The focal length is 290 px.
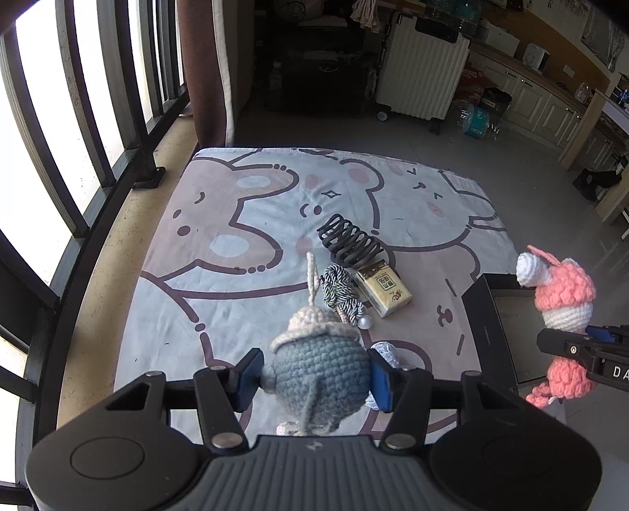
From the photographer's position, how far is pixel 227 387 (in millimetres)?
99

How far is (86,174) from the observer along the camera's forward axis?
39.2 cm

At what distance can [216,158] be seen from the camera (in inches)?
22.97

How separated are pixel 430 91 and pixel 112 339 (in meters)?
1.424

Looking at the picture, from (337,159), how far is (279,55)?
772 mm

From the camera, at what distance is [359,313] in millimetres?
379

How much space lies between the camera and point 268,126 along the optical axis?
1004 mm

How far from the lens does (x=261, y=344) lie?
0.378 m

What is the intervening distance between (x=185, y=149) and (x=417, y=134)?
0.991 meters

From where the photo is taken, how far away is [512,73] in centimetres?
117.9

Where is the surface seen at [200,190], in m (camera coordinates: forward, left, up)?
(0.531, 0.224, 0.192)

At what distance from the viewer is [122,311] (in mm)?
436

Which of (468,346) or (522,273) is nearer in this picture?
(522,273)

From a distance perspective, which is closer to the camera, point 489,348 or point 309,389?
point 309,389

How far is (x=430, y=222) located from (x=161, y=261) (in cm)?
50.1

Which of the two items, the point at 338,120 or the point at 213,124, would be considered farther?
the point at 338,120

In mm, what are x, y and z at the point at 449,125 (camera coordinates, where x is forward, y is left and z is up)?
(1281, -729, 865)

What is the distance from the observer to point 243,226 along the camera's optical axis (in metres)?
0.485

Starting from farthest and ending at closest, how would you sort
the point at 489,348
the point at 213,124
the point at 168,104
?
the point at 168,104, the point at 213,124, the point at 489,348

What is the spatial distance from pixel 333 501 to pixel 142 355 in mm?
395

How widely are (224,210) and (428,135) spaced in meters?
1.112

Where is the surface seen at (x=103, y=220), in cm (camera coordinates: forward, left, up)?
(41.9, 37.5, 12.0)

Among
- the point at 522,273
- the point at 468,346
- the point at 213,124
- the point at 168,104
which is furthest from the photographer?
the point at 168,104
